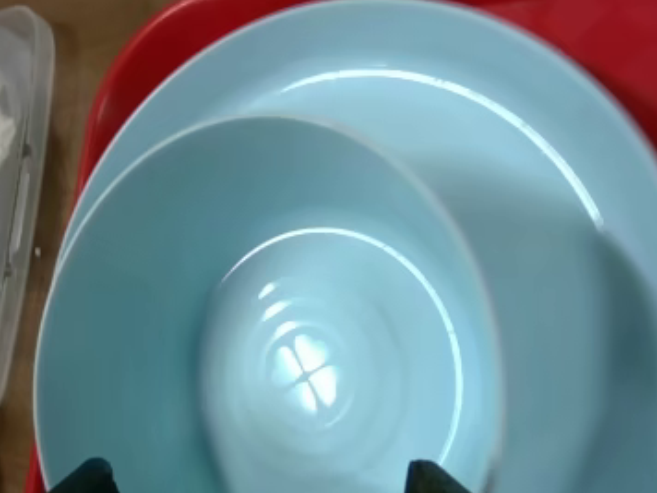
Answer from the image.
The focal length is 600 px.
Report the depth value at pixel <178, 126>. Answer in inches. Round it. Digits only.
8
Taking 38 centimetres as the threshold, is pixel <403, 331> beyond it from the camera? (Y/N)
N
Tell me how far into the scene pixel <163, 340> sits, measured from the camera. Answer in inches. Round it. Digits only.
7
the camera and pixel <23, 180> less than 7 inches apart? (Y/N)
N
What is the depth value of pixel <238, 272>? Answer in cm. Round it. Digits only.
19
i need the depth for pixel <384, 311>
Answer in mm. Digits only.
165
